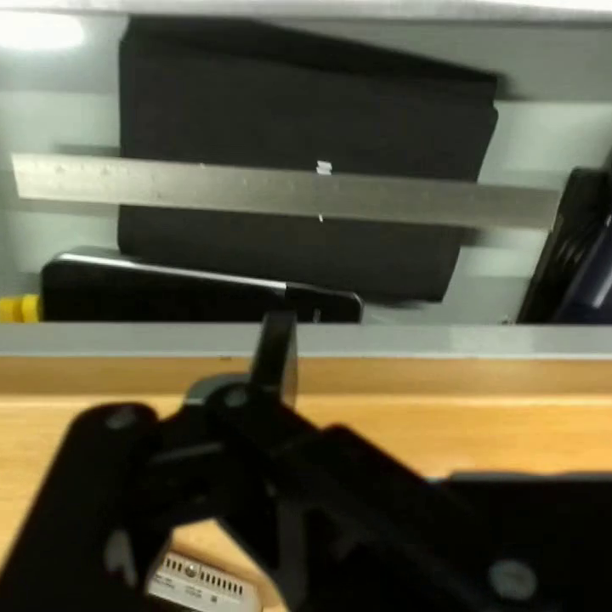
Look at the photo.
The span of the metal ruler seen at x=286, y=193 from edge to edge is 2.5 centimeters.
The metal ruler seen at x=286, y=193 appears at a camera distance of 34.6 centimeters.
